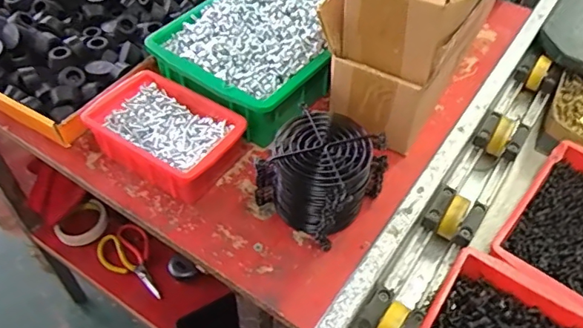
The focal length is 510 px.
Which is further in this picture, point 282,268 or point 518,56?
point 518,56

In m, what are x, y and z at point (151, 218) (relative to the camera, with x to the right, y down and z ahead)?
(-0.136, 0.053, 0.496)

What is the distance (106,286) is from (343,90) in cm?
60.7

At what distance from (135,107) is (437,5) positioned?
0.32 metres

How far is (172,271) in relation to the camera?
0.91 metres

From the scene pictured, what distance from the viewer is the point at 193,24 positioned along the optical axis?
0.59 m

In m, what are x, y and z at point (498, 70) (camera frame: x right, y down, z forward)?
(0.259, -0.116, 0.637)

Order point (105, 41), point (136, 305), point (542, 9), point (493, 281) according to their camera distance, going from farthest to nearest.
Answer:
point (136, 305)
point (542, 9)
point (105, 41)
point (493, 281)

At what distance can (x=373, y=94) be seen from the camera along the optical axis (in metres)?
0.52

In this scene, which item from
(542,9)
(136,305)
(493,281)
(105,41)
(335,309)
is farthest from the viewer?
(136,305)

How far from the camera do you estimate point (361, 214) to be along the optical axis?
1.656 ft

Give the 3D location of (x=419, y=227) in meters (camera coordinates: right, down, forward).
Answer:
(0.132, 0.066, 0.527)

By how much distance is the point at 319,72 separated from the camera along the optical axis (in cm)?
56.6

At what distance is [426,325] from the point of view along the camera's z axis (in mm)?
440

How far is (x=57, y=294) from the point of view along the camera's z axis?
1.22m

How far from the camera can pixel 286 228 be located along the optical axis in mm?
493

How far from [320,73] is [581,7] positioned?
0.42 meters

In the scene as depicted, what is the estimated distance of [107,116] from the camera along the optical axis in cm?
52.4

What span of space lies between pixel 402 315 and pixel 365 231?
0.08 m

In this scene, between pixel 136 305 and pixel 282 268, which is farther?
pixel 136 305

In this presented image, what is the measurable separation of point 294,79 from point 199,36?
0.425ft

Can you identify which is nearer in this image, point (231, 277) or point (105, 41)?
point (231, 277)

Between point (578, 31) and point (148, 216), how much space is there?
59.7cm
